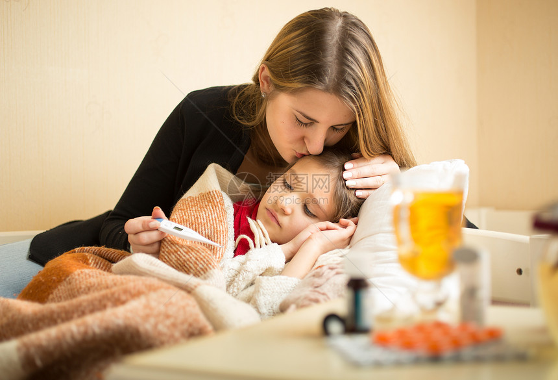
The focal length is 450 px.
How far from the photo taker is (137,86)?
5.53ft

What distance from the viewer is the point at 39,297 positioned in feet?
2.35

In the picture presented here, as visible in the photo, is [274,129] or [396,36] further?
[396,36]

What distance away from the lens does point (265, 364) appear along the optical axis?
332 millimetres

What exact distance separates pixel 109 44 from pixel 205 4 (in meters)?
0.41

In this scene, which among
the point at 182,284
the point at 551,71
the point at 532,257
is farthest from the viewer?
the point at 551,71

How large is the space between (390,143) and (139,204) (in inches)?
28.1

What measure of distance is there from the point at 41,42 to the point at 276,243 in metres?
1.09

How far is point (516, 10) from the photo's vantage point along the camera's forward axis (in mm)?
2230

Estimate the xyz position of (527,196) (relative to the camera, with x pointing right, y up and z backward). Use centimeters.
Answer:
(122, -3, -220)

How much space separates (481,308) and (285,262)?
63 centimetres

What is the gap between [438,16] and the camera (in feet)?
7.92

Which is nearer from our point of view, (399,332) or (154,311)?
(399,332)

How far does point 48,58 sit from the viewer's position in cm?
152

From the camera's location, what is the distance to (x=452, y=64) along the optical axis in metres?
2.44

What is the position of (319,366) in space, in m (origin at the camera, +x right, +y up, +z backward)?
(0.03, -0.13, -0.33)

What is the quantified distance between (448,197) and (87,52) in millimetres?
1501

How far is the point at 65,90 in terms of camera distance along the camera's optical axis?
1.56m

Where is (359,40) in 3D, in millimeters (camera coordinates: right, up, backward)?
(195, 362, -1089)

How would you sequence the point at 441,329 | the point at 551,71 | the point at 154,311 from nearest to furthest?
1. the point at 441,329
2. the point at 154,311
3. the point at 551,71

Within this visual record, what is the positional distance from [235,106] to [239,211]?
34cm

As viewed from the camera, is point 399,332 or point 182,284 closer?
point 399,332

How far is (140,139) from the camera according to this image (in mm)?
1733
